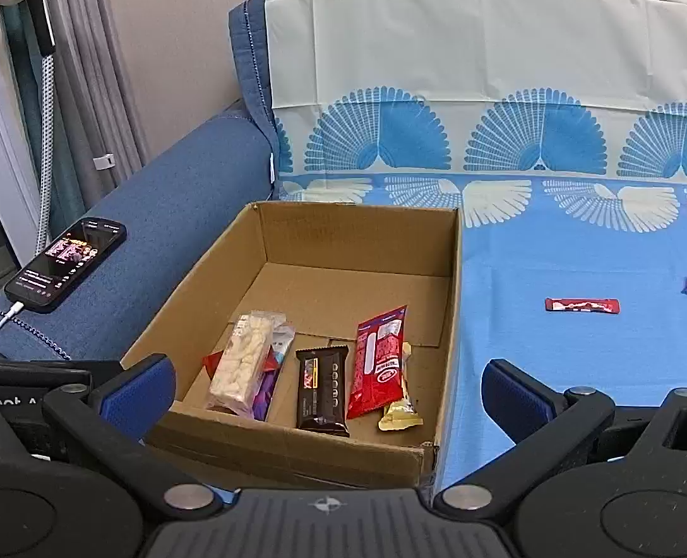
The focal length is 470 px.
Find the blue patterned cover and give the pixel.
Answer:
[617, 394]

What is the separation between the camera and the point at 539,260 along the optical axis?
656mm

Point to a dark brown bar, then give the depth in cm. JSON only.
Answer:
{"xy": [322, 387], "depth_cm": 45.9}

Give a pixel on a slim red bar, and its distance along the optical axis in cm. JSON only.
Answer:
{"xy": [581, 305], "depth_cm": 56.7}

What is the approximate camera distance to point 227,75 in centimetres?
103.4

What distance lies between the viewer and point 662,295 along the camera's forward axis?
1.802 ft

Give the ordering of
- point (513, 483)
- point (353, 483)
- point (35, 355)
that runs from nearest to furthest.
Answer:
point (513, 483) → point (353, 483) → point (35, 355)

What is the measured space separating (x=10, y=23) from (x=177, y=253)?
77.2cm

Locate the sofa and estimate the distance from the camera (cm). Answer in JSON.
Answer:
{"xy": [182, 204], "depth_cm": 62.0}

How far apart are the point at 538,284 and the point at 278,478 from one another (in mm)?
434

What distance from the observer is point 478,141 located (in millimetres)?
803

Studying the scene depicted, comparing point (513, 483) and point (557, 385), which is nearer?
point (513, 483)

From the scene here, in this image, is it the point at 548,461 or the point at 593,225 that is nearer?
the point at 548,461

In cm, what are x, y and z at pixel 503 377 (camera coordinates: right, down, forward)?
(4.2, 2.6, 11.8)

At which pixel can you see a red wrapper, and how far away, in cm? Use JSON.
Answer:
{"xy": [379, 368], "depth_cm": 45.7}

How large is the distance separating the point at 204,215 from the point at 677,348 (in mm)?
656

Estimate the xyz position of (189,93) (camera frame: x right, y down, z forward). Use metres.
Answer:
(-0.387, -0.465, 1.082)

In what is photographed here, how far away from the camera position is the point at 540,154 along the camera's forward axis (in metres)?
0.787

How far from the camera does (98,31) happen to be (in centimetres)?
93.5

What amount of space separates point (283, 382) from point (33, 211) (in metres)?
1.009

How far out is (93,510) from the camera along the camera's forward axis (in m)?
0.051

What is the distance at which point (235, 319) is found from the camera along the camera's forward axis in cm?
58.2

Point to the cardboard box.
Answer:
[451,305]
